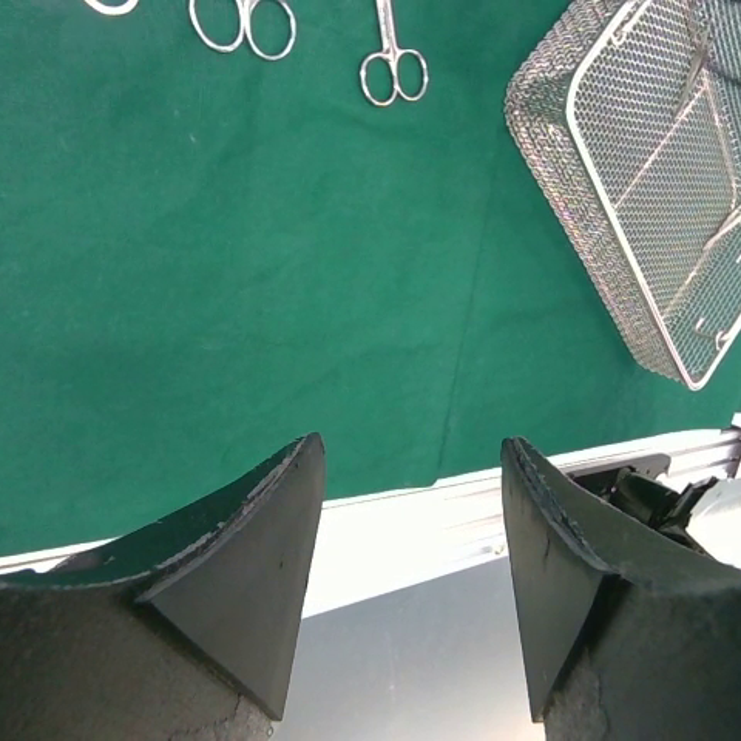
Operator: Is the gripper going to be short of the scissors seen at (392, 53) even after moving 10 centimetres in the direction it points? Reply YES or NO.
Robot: YES
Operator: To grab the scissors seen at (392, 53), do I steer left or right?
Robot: left
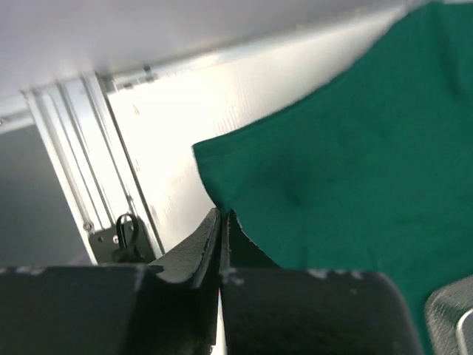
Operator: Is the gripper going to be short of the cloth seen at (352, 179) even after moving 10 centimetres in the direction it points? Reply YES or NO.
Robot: YES
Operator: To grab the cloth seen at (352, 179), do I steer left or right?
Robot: right
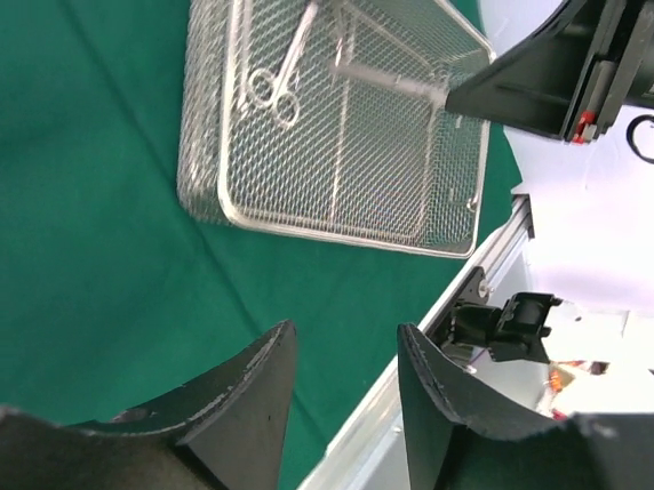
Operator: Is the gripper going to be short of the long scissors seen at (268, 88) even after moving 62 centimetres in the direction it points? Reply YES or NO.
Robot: NO
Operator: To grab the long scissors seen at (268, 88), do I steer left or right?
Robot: left
